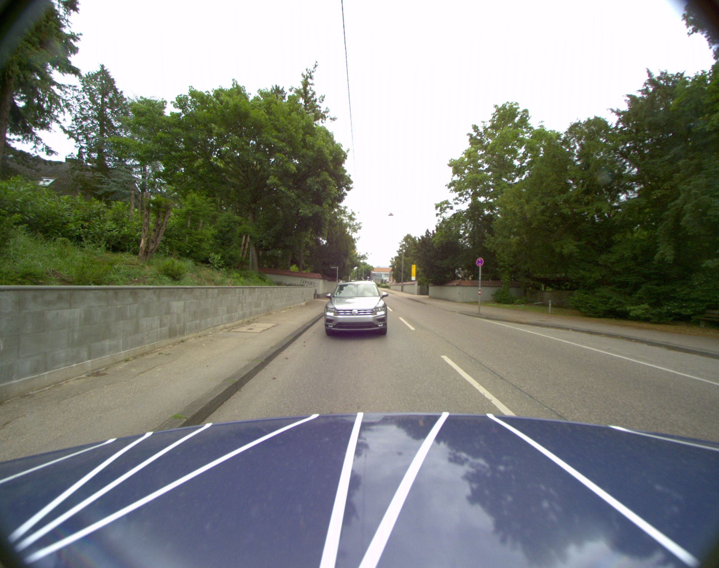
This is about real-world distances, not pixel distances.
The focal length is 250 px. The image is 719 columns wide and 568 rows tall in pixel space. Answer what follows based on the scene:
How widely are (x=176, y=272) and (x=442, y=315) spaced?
466 inches

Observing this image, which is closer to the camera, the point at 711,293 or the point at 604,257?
the point at 711,293

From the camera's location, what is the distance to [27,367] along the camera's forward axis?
2.96 metres

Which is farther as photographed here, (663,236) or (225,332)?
(663,236)

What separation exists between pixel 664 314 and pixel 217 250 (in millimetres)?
19449

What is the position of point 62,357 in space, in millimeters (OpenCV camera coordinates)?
(-3915, 922, 3314)

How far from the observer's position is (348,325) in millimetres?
6692

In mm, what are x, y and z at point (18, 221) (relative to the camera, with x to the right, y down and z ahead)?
(-7623, -1462, 5626)

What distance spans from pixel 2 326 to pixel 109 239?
634 cm

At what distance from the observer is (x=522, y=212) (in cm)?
1218

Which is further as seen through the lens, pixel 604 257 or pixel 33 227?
pixel 604 257

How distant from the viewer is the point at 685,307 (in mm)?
9834

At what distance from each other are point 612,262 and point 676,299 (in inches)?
95.6

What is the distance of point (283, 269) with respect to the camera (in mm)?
25812

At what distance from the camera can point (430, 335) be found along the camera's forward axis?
7.75m

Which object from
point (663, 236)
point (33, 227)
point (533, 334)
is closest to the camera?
point (33, 227)

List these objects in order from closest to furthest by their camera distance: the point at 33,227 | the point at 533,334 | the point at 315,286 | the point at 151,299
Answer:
1. the point at 151,299
2. the point at 33,227
3. the point at 533,334
4. the point at 315,286

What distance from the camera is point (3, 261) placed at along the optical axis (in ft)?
14.4

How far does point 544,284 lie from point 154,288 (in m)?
27.5

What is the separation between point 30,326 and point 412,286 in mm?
41342

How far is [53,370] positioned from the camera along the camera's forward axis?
3214 millimetres

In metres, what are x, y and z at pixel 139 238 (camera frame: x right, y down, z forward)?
(-6.56, -1.43, 7.49)

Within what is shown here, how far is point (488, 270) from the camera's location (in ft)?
81.0
